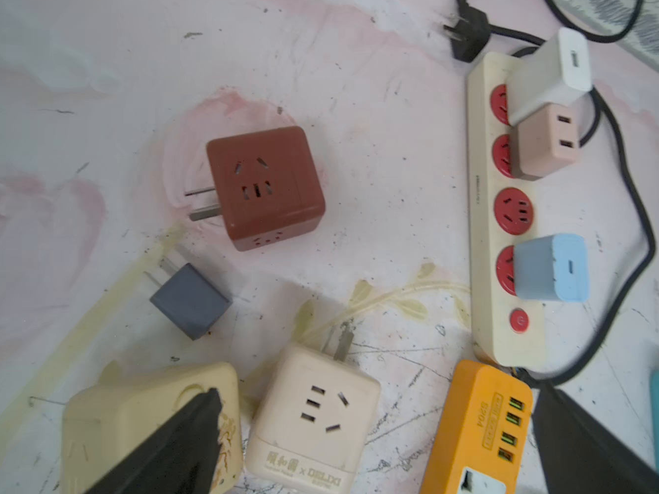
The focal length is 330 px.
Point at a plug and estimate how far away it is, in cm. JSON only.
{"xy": [470, 35], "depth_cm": 30.3}
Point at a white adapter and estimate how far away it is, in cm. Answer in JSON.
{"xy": [311, 426], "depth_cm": 16.9}
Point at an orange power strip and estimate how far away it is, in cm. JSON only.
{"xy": [466, 493], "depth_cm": 21.2}
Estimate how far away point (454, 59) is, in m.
0.33
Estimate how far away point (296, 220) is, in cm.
19.7
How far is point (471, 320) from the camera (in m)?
0.27
